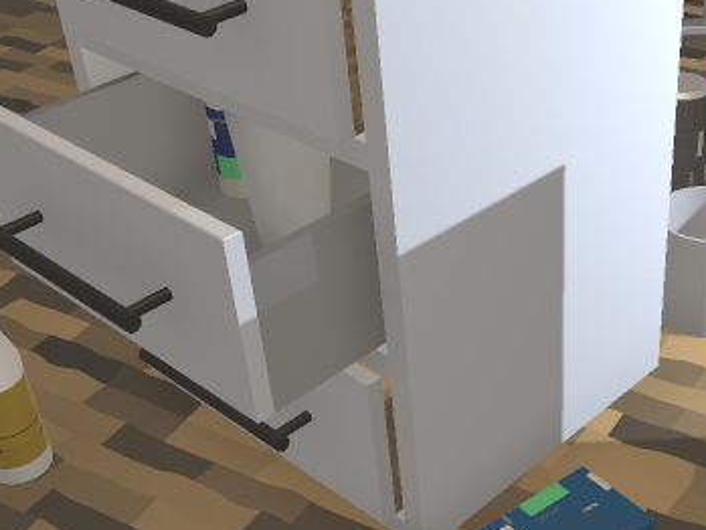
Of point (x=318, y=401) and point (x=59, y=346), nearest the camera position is point (x=318, y=401).
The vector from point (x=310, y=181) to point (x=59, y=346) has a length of 35 cm.
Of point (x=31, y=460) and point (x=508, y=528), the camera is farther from point (x=31, y=460).
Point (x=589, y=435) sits 85 cm from the camera.
